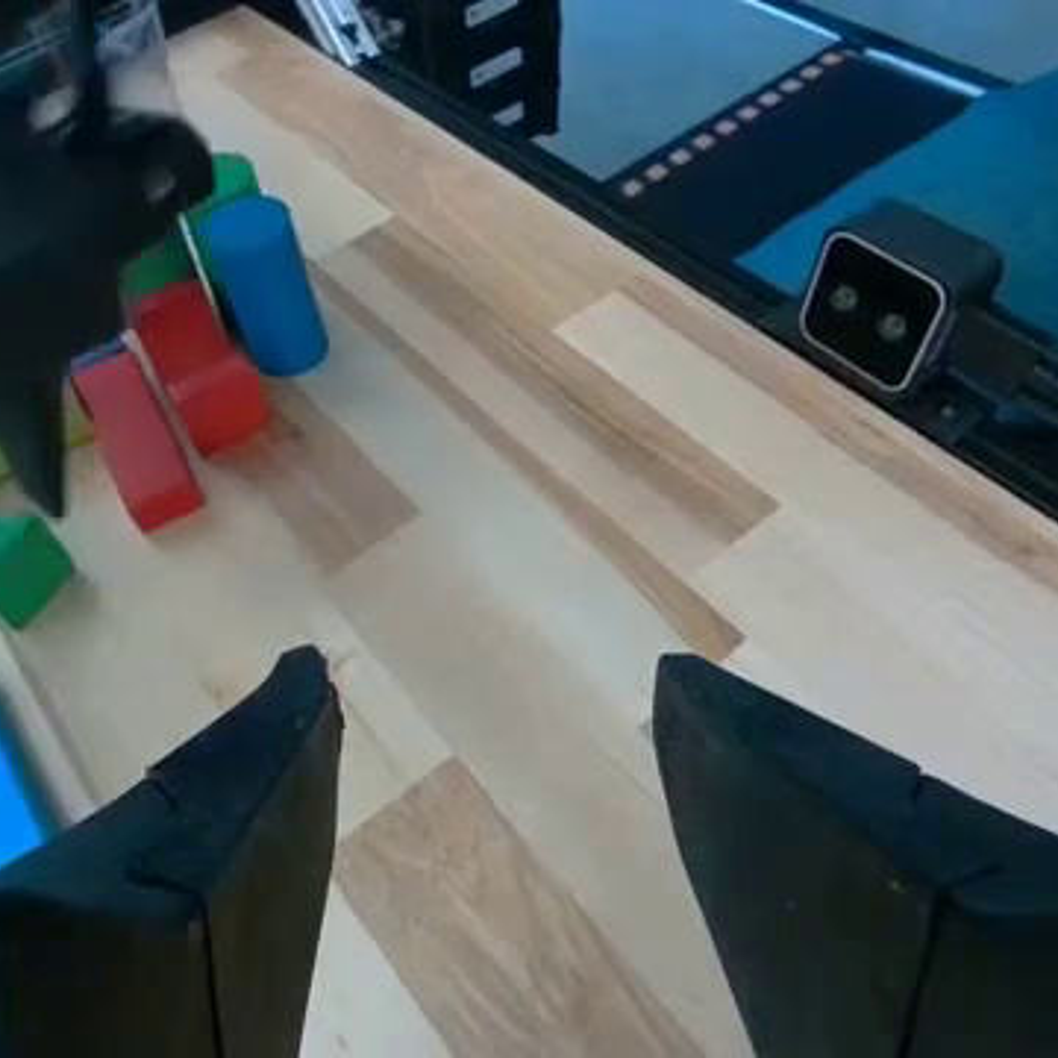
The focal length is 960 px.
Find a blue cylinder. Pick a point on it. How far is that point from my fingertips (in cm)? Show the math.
Where the fingertips would meet: pixel (497, 705), depth ≈ 11.0 cm
Blue cylinder: pixel (245, 230), depth ≈ 32.0 cm
Ahead = object depth - fingertip depth = 32.0 - 11.0 = 21.0 cm
Right of the fingertips ≈ -6.5 cm
Down from the fingertips ≈ -12.3 cm
Distance = sqrt(ahead^2 + right^2 + down^2) = sqrt(21.0^2 + (-6.5)^2 + (-12.3)^2) = 25.2 cm
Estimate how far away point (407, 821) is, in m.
0.26
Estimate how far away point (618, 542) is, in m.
0.30
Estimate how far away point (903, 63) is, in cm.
176.1
